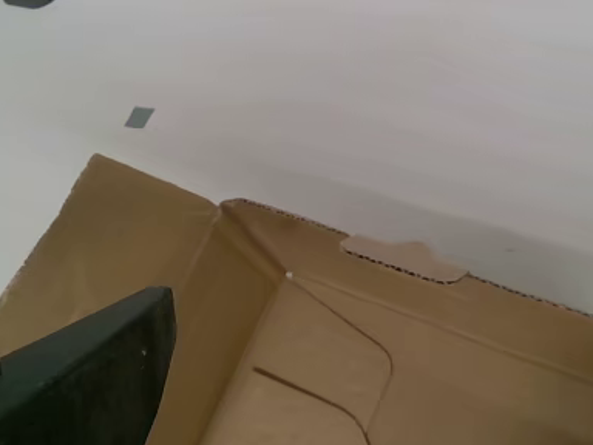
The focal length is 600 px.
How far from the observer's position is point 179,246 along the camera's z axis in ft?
1.050

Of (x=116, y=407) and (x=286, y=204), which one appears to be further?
(x=286, y=204)

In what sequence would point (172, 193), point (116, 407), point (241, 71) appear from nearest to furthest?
point (116, 407)
point (172, 193)
point (241, 71)

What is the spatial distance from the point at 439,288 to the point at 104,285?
0.544 feet

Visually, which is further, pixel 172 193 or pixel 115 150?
pixel 115 150

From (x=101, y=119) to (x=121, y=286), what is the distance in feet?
1.064

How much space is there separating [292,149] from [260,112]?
54mm

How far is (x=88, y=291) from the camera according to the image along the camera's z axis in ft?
0.933

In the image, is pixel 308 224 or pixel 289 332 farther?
pixel 289 332

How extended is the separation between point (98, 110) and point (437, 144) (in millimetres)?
333

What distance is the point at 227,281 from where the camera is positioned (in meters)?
0.362

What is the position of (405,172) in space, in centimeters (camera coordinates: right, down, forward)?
(8.0, -3.6, 43.5)

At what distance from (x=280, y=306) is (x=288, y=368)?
43 millimetres

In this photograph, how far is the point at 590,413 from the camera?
1.035 ft

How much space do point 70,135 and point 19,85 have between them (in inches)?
4.74

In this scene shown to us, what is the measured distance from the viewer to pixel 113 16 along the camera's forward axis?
65.2 centimetres

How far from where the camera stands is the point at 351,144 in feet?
1.519

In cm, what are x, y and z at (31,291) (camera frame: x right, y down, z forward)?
(-11.3, 2.9, 26.5)

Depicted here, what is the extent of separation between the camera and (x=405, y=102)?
46.3 centimetres

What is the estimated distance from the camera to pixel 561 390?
1.069 feet

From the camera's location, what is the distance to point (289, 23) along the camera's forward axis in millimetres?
550

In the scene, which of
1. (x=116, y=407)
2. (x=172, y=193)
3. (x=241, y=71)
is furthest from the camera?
(x=241, y=71)

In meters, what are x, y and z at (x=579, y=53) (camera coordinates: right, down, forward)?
(0.212, -0.126, 0.428)
